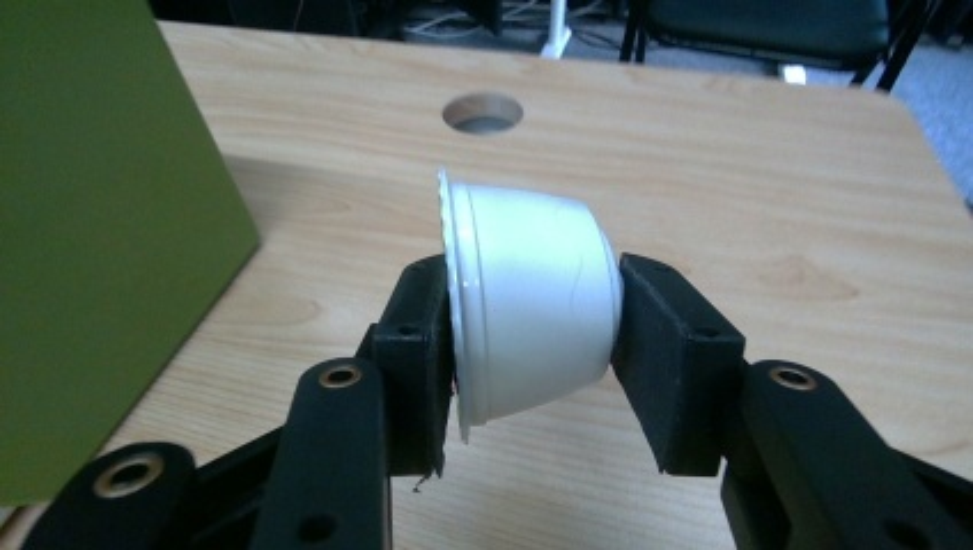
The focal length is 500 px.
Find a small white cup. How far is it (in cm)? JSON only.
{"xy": [535, 280], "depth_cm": 8.7}
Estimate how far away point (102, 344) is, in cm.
16.1
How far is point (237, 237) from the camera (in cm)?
21.6
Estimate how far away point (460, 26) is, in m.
1.874
